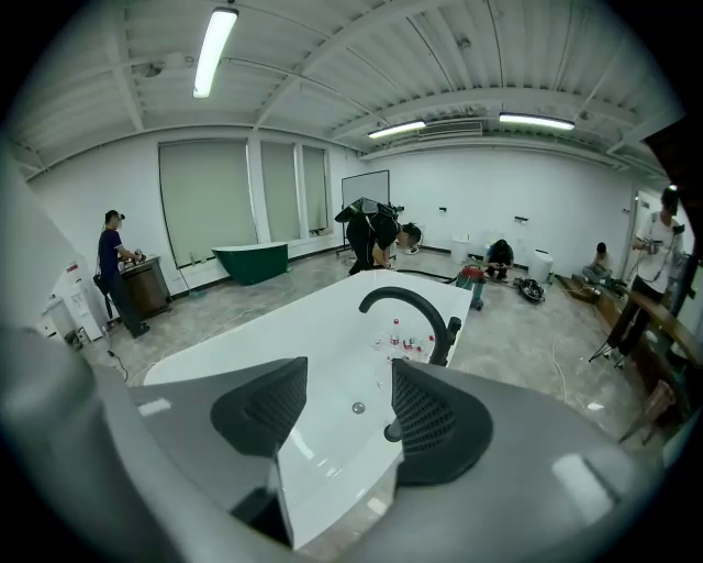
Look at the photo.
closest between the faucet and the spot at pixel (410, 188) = The faucet
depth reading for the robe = No robe in this image
